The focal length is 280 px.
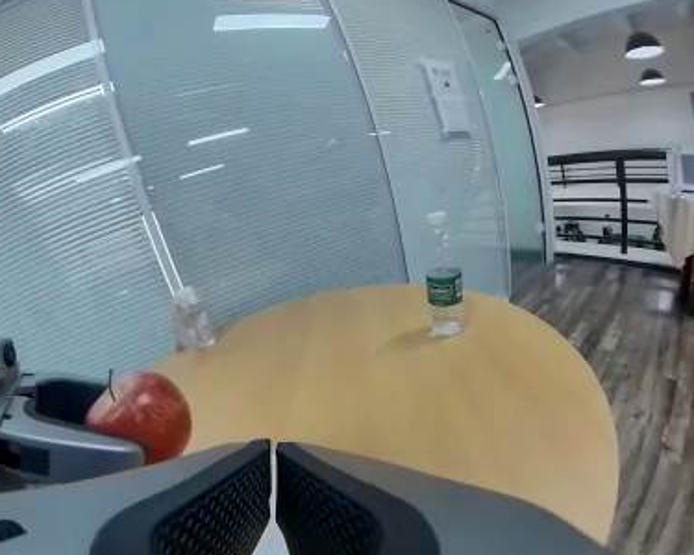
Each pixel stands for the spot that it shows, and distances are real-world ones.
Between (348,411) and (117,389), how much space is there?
326 millimetres

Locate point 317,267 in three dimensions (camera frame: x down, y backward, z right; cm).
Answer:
(-4.4, -119.5, -12.4)

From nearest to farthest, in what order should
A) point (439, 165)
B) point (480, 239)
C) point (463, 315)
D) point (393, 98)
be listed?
1. point (463, 315)
2. point (393, 98)
3. point (439, 165)
4. point (480, 239)

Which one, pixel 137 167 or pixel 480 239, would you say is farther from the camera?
pixel 480 239

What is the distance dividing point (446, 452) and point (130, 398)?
32.8 cm

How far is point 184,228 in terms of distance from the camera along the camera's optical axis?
2.865ft

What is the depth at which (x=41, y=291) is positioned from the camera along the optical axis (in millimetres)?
584

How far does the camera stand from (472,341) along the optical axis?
19.80 inches

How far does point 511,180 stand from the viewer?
2.148 m

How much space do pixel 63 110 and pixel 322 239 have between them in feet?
3.688

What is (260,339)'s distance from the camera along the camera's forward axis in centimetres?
70.4

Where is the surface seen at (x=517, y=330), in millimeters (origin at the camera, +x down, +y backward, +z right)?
(90, -498, 317)

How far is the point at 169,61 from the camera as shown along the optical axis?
0.768 meters

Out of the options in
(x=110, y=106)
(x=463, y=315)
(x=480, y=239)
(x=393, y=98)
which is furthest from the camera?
(x=480, y=239)

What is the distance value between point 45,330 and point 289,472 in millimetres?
1125

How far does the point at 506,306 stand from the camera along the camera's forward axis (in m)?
0.592

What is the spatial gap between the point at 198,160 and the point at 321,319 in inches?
28.30

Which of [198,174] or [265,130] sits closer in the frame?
[198,174]

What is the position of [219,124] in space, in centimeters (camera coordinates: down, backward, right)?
(-58.4, -90.6, -44.4)

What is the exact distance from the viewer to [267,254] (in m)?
1.062

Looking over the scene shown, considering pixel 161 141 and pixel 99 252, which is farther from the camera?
pixel 161 141

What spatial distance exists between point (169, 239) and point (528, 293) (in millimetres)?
2644

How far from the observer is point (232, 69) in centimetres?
90.8
